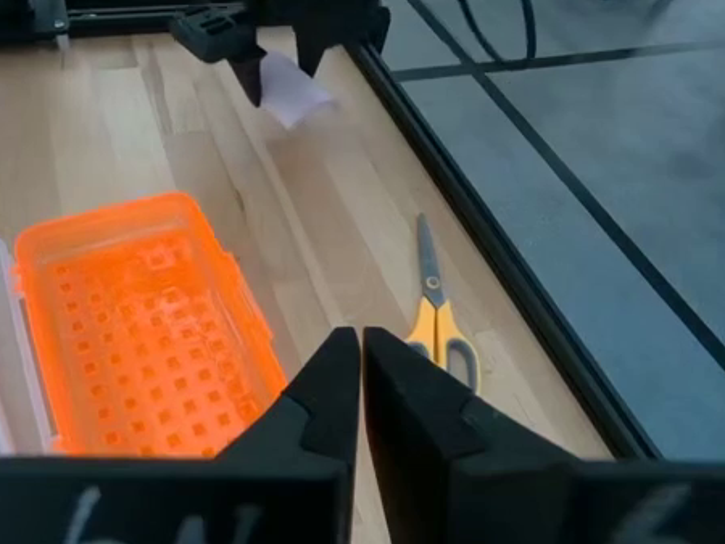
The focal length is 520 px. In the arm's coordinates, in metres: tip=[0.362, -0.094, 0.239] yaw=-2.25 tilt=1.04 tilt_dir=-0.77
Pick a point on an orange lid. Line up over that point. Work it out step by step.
Orange lid: at (160, 366)
Where the gripper would land: below the picture
Gap right in the picture ≈ -0.075 m
Gap up in the picture ≈ 0.119 m
Picture right, in the arm's axes = (cos(yaw), sin(yaw)) = (cos(-2.25), sin(-2.25)) = (-0.628, -0.778)
Picture up, in the arm's axes = (-sin(yaw), cos(yaw)) = (0.778, -0.628)
Move = gap right × picture right + gap up × picture up = -0.075 × (-0.628, -0.778) + 0.119 × (0.778, -0.628) = (0.140, -0.016) m
Goal = tip + move = (0.362, -0.094) + (0.140, -0.016) = (0.502, -0.110) m
Distance to move = √(0.140² + (-0.016)²) = 0.141 m
Lined up before the move (within 0.02 m)? 0.141 ≥ 0.02, so no
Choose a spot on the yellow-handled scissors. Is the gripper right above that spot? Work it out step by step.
Yellow-handled scissors: at (435, 340)
Where the gripper would land: below the picture
Gap right in the picture ≈ 0.129 m
Gap up in the picture ≈ 0.159 m
Picture right, in the arm's axes = (cos(yaw), sin(yaw)) = (cos(-2.25), sin(-2.25)) = (-0.628, -0.778)
Picture up, in the arm's axes = (-sin(yaw), cos(yaw)) = (0.778, -0.628)
Move = gap right × picture right + gap up × picture up = 0.129 × (-0.628, -0.778) + 0.159 × (0.778, -0.628) = (0.043, -0.200) m
Goal = tip + move = (0.362, -0.094) + (0.043, -0.200) = (0.405, -0.294) m
Distance to move = √(0.043² + (-0.200)²) = 0.205 m
Lined up (within 0.02 m)? 0.205 ≥ 0.02, so no
